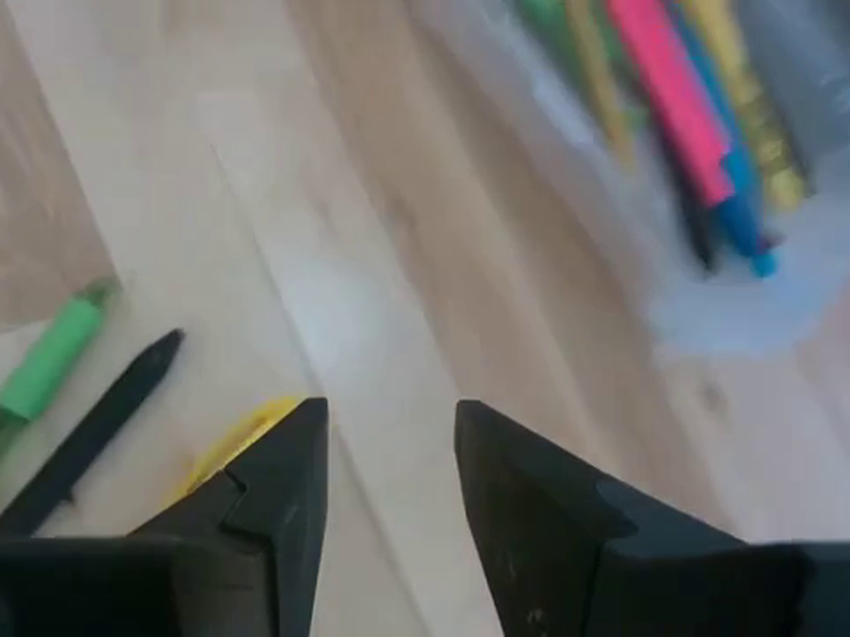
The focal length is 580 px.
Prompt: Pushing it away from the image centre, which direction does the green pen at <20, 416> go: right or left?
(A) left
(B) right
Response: A

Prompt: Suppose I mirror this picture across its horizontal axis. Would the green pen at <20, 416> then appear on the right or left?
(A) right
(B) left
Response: B

